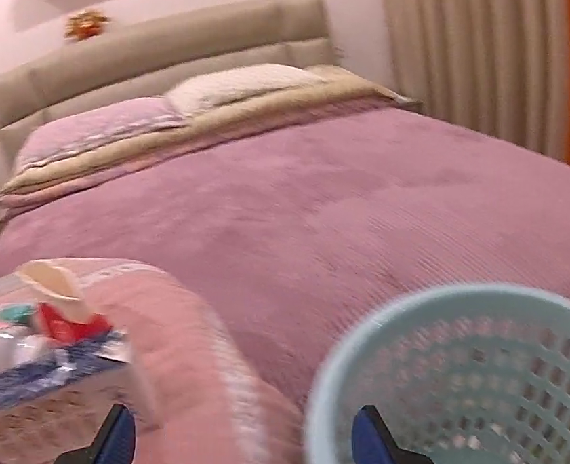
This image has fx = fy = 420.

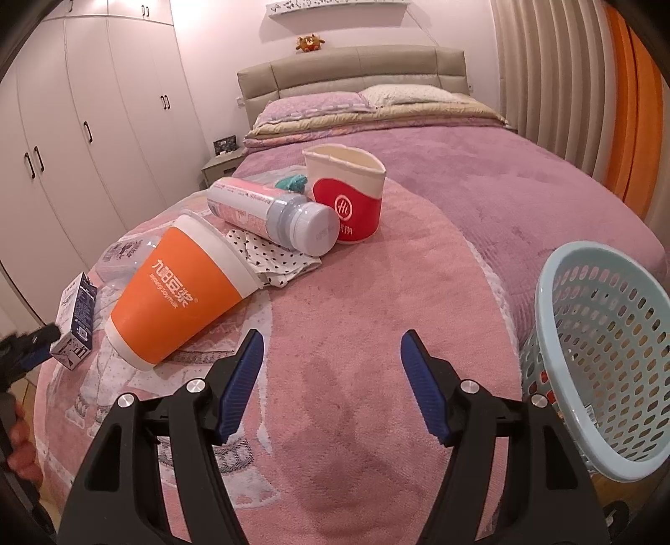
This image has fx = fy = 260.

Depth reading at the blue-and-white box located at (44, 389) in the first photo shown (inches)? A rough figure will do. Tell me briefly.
It's 7 in away.

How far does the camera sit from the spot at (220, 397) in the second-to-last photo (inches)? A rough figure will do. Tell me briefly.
Approximately 9 in.

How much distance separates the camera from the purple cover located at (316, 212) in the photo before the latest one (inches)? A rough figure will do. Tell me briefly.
About 35 in.

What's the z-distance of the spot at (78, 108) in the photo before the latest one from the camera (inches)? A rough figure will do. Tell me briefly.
It's roughly 72 in from the lens.

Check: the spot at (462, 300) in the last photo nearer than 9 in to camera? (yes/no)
Yes

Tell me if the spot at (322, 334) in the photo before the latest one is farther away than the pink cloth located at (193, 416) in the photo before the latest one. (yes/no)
Yes

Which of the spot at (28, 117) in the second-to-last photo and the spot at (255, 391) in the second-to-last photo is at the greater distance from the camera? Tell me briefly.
Probably the spot at (28, 117) in the second-to-last photo.

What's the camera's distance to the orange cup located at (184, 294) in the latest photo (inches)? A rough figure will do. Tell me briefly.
Roughly 6 in from the viewpoint.

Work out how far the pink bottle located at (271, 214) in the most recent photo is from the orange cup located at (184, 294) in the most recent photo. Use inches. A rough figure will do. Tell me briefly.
It comes to 4 in.

